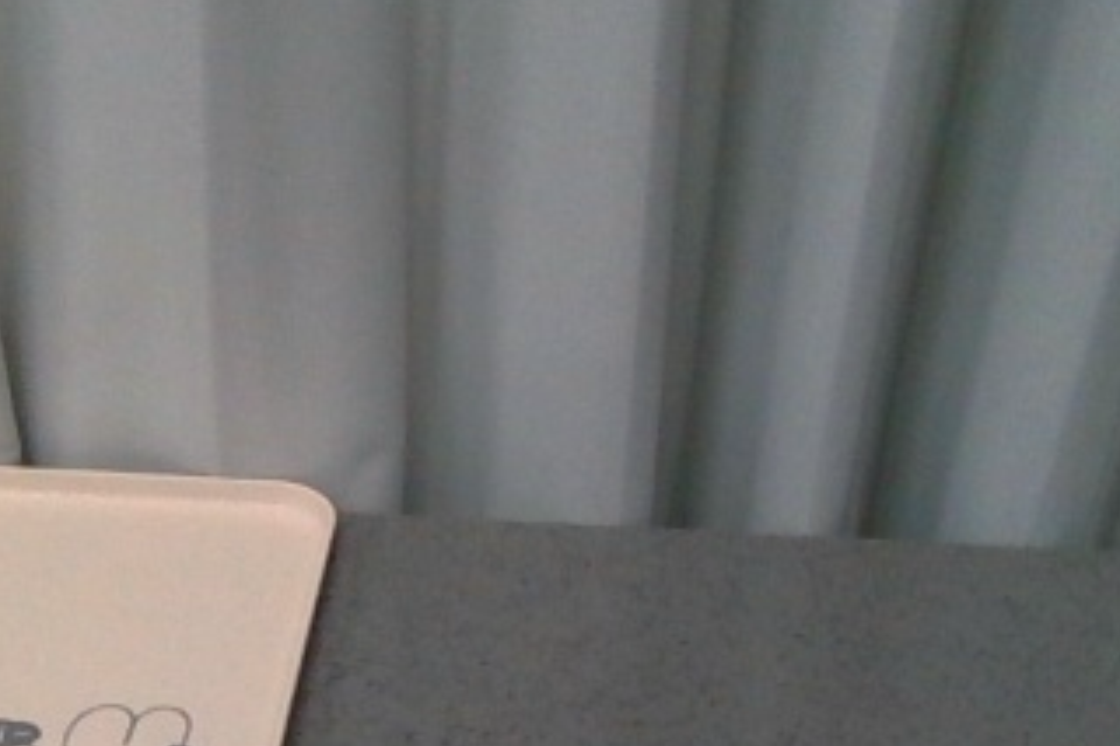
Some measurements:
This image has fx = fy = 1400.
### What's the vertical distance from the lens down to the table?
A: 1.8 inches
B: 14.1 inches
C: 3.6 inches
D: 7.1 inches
B

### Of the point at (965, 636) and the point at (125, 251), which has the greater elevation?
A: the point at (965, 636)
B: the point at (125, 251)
B

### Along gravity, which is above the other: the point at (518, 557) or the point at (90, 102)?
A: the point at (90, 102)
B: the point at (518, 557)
A

